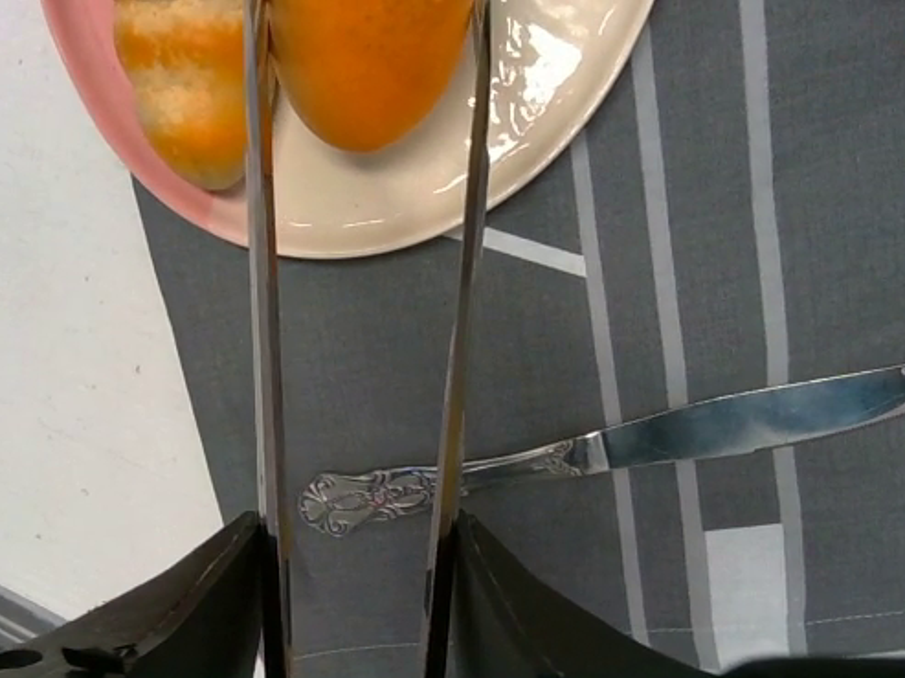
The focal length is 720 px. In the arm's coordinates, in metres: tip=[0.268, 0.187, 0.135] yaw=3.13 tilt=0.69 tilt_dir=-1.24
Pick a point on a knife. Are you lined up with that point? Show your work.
Knife: pixel (746, 423)
Going straight down, the gripper lands at: (460, 419)
Offset right in the image: about 0.095 m
Offset up in the image: about 0.005 m
Image right, in the arm's axes = (cos(yaw), sin(yaw)) = (cos(3.13), sin(3.13)) = (-1.000, 0.012)
Image up, in the arm's axes = (-sin(yaw), cos(yaw)) = (-0.012, -1.000)
Move = offset right * image right + offset up * image up = 0.095 * (-1.000, 0.012) + 0.005 * (-0.012, -1.000) = (-0.095, -0.004) m
Goal = tip + move = (0.268, 0.187) + (-0.095, -0.004) = (0.173, 0.183) m
Length of the move = sqrt((-0.095)^2 + (-0.004)^2) = 0.095 m
Lined up (within 0.02 m)? 0.095 >= 0.02, so no
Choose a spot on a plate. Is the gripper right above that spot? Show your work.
Plate: pixel (562, 46)
Going straight down, the gripper lands at: (460, 419)
Offset right in the image: about 0.030 m
Offset up in the image: about 0.119 m
Image right, in the arm's axes = (cos(yaw), sin(yaw)) = (cos(3.13), sin(3.13)) = (-1.000, 0.012)
Image up, in the arm's axes = (-sin(yaw), cos(yaw)) = (-0.012, -1.000)
Move = offset right * image right + offset up * image up = 0.030 * (-1.000, 0.012) + 0.119 * (-0.012, -1.000) = (-0.031, -0.119) m
Goal = tip + move = (0.268, 0.187) + (-0.031, -0.119) = (0.237, 0.068) m
Length of the move = sqrt((-0.031)^2 + (-0.119)^2) = 0.123 m
Lined up (within 0.02 m)? 0.123 >= 0.02, so no
